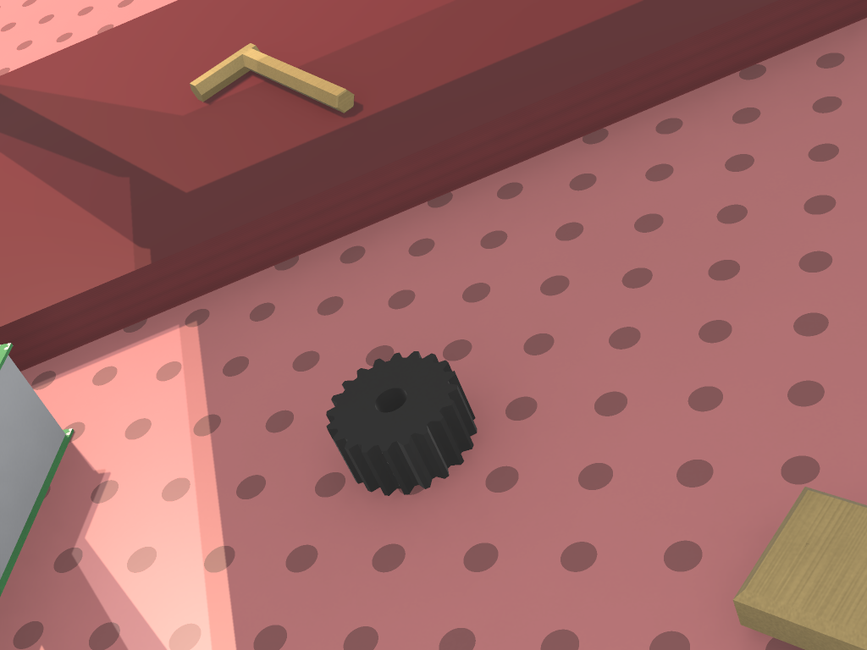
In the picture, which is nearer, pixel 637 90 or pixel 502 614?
pixel 502 614

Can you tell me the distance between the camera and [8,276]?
42.4 centimetres

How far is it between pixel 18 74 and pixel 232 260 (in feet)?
0.632

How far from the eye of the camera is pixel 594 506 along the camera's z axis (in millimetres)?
297

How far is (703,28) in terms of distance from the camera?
1.302 feet

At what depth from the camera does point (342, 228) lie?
0.408 meters

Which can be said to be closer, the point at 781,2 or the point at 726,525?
the point at 726,525

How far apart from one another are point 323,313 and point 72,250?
0.093m

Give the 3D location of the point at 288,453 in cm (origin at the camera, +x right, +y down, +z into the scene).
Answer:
(-3.7, 3.3, 34.4)

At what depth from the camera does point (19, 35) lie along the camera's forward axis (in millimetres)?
626

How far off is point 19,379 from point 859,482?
0.716 ft

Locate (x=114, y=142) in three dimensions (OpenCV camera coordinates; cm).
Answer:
(-11.1, -6.4, 47.0)

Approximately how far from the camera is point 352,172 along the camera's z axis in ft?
1.319

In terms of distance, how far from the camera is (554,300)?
1.162ft

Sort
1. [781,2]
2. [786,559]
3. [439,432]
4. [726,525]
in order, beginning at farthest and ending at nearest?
[781,2] > [439,432] > [726,525] > [786,559]

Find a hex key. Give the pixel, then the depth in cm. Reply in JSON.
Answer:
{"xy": [273, 73], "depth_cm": 45.7}

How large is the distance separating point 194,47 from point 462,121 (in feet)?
0.492

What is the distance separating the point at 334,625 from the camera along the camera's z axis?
29.6 centimetres
